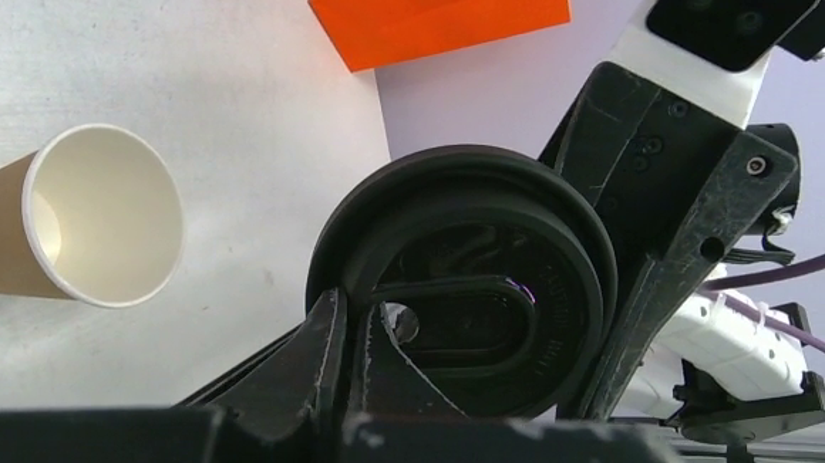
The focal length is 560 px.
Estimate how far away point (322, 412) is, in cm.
7.4
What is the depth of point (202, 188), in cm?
45.1
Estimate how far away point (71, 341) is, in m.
0.336
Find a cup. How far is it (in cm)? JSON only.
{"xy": [80, 220], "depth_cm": 33.1}
